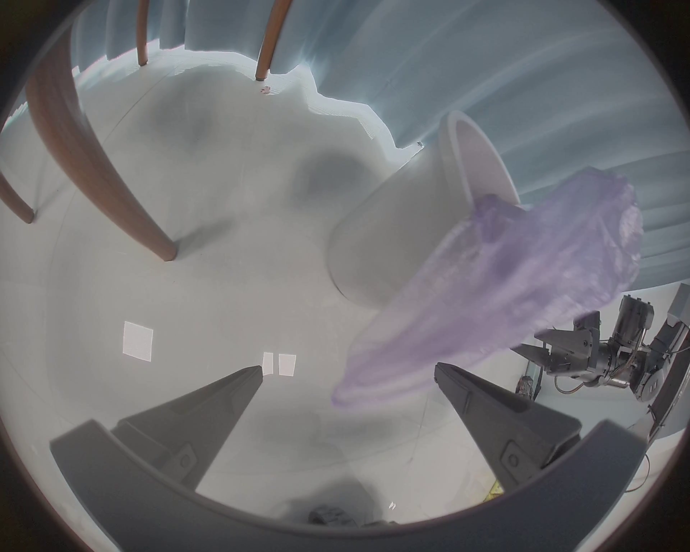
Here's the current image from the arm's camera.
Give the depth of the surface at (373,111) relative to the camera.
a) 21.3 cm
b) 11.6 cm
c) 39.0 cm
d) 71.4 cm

c) 39.0 cm

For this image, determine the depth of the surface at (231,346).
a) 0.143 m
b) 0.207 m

b) 0.207 m

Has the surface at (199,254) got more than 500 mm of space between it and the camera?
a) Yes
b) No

b) No

